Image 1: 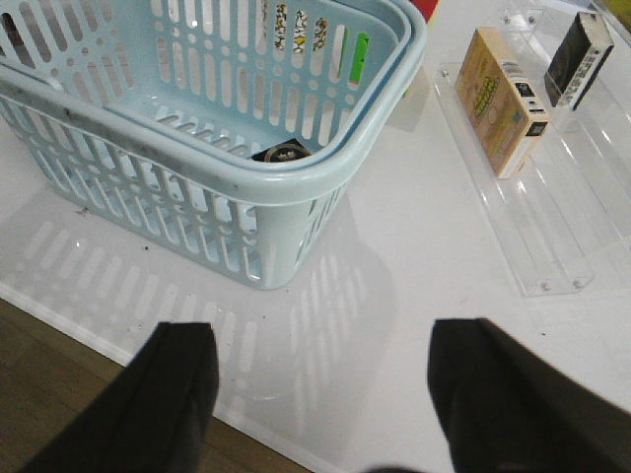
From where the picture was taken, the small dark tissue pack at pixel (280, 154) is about 47.4 cm away.
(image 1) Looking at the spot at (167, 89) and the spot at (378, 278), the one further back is the spot at (167, 89).
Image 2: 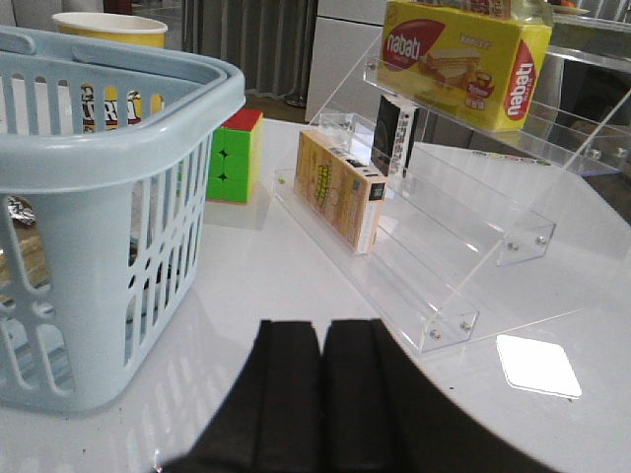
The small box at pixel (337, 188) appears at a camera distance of 50.8 cm.
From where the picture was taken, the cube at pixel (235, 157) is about 54.6 cm away.
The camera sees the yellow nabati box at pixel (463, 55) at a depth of 45.3 cm.
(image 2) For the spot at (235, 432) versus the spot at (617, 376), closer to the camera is the spot at (235, 432).
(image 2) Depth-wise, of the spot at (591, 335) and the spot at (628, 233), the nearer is the spot at (591, 335).
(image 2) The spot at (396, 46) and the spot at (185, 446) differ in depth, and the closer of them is the spot at (185, 446).
